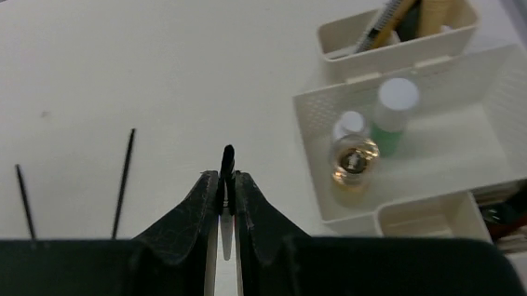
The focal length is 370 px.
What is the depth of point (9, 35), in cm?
62.0
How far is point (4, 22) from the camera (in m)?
0.637
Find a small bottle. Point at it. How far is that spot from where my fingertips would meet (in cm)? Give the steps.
Where the fingertips would meet: at (225, 180), depth ≈ 14.9 cm
Small bottle: at (398, 101), depth ≈ 29.2 cm
Ahead = object depth − fingertip depth = 29.2 − 14.9 = 14.3 cm
Right of the fingertips ≈ 13.8 cm
Down from the fingertips ≈ -4.2 cm
Total distance = √(ahead² + right² + down²) = √(14.3² + 13.8² + (-4.2)²) = 20.3 cm
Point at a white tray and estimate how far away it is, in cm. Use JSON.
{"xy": [464, 143], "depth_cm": 37.6}
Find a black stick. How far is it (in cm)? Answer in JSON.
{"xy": [130, 143], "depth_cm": 47.5}
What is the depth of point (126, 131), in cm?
48.5
